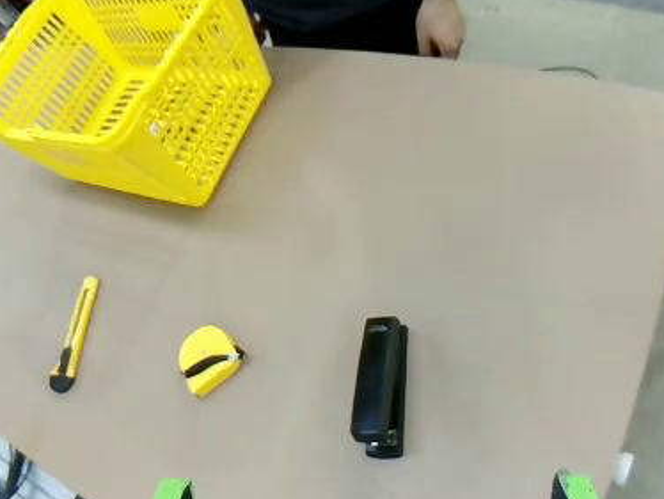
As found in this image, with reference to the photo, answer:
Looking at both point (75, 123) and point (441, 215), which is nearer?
point (441, 215)

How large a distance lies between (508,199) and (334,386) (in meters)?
0.240

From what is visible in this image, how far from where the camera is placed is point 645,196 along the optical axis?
0.548 metres

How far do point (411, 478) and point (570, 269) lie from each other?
0.756ft

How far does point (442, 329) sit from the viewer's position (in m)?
0.565

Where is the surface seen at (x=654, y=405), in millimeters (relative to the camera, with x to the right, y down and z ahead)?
(719, 342, 1286)

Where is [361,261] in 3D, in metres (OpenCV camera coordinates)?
(0.028, 0.012, 0.628)

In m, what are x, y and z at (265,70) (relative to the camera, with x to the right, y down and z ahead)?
(-0.080, -0.212, 0.741)

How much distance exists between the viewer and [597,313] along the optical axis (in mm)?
518

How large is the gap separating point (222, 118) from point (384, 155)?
18.7 centimetres

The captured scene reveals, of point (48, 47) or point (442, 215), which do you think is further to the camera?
point (48, 47)

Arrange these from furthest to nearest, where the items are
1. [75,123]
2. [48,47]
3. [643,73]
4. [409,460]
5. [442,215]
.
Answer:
[643,73]
[75,123]
[48,47]
[442,215]
[409,460]

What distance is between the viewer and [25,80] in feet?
2.593

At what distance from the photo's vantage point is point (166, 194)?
27.91 inches

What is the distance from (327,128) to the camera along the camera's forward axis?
0.721 m

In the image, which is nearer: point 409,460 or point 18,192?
point 409,460

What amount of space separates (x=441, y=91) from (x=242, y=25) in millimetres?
228

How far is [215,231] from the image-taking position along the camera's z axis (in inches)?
28.13

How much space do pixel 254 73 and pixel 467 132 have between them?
258 millimetres

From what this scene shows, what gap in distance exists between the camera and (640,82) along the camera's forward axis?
1.652 m

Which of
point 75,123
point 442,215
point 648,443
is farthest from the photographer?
point 648,443

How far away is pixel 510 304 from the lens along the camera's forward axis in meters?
0.552

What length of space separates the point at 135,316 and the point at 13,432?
8.84 inches
